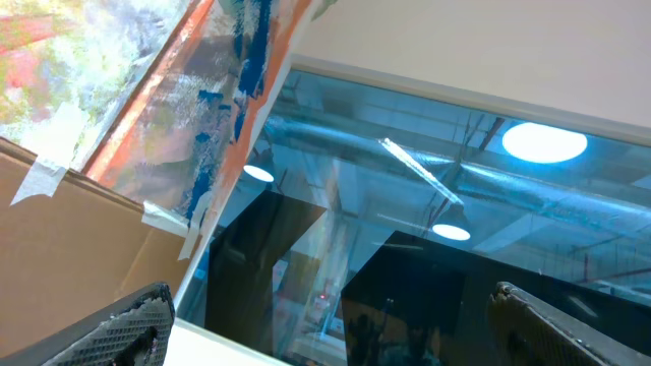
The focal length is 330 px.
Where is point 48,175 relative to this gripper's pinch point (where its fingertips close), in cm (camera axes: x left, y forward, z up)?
(42.1, 39.8, 4.6)

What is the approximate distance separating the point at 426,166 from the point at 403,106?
235 millimetres

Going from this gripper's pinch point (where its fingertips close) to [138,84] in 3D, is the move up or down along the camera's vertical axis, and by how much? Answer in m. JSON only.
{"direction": "up", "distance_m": 0.218}

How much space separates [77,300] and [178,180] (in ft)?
1.019

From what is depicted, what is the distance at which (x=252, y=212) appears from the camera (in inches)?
40.52

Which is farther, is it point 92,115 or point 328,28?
point 328,28

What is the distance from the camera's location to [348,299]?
0.901 m

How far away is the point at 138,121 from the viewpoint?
2.076 feet

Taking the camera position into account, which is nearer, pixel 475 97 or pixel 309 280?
pixel 309 280

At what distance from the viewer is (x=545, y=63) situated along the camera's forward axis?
1026 mm

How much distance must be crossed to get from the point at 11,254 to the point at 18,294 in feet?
0.228

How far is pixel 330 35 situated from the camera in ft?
3.864

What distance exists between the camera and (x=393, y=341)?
848 millimetres

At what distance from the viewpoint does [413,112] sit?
3.664 ft

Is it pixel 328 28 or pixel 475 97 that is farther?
pixel 328 28

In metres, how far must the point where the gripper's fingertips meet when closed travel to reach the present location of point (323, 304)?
0.861

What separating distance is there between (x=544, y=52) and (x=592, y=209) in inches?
19.92

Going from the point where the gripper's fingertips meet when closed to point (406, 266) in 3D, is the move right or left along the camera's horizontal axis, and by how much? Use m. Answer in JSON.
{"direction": "right", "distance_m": 0.220}

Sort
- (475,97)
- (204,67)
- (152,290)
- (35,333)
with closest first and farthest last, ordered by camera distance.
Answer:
(152,290) → (35,333) → (204,67) → (475,97)

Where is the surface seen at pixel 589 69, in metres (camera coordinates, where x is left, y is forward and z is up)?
(-0.800, 1.000, 0.349)

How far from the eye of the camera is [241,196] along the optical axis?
1052 millimetres

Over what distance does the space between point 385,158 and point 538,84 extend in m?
0.524

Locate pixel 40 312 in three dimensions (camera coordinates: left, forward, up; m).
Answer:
(0.469, 0.533, -0.211)

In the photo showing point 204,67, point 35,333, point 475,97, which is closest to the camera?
point 35,333

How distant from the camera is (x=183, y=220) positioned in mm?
849

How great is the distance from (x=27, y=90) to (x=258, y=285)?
0.682m

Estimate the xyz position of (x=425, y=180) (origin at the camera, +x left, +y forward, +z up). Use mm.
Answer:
(-301, 1018, 10)
